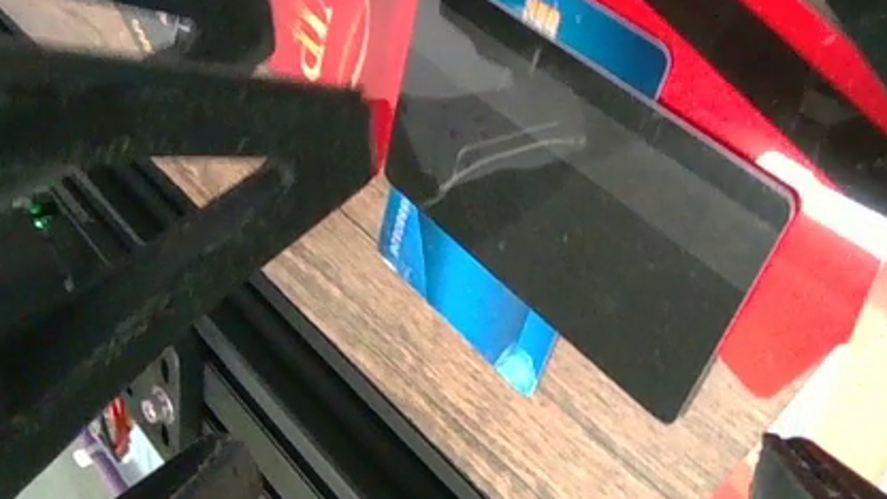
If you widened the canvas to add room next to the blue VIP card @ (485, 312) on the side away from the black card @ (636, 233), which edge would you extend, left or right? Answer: left
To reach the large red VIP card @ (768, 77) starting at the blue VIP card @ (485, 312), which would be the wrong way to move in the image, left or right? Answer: left
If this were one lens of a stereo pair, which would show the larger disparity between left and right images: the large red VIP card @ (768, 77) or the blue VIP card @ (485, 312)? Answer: the large red VIP card
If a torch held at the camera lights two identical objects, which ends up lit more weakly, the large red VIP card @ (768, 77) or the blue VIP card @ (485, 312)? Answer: the blue VIP card
